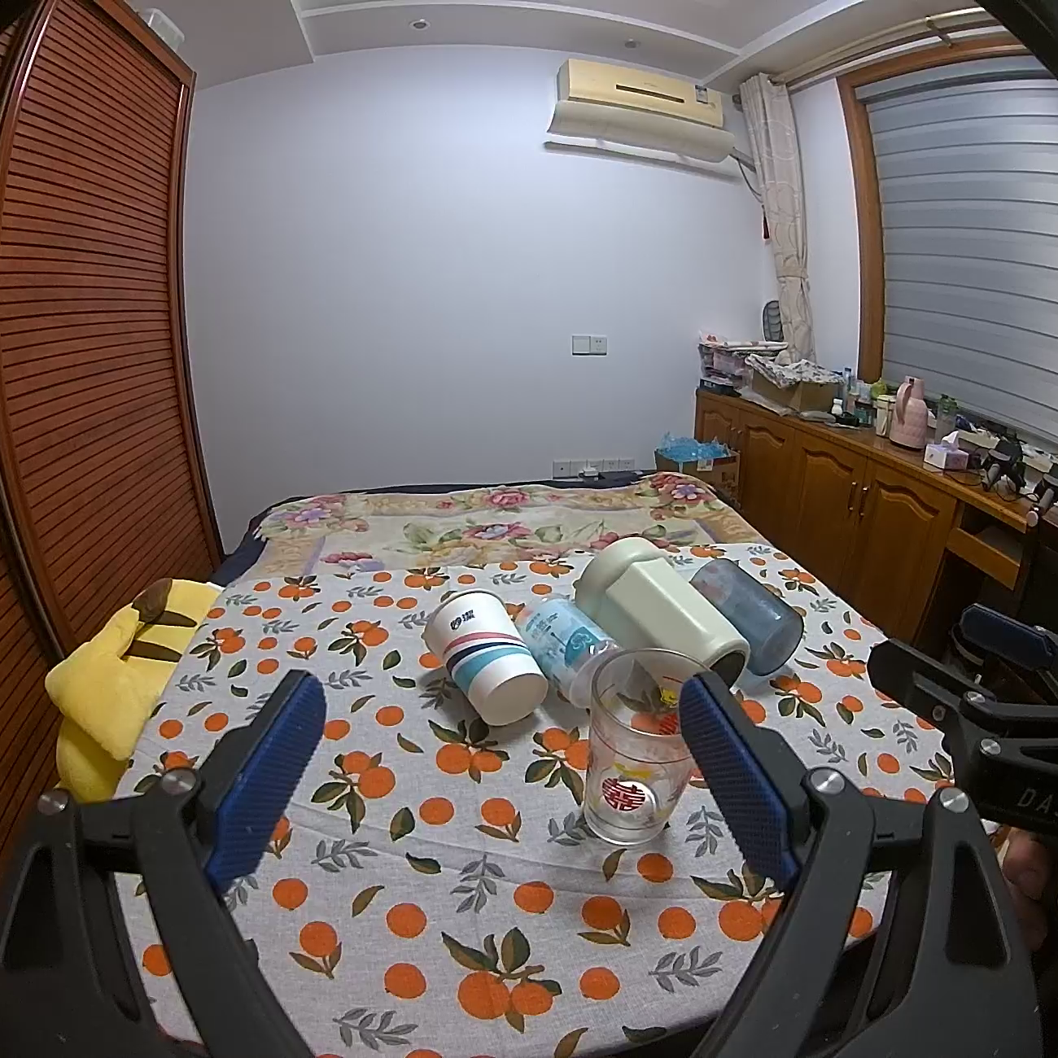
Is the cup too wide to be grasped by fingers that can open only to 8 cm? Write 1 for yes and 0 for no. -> 0
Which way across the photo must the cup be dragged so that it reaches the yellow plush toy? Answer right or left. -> Left
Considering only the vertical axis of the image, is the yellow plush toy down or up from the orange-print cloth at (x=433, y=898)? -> Up
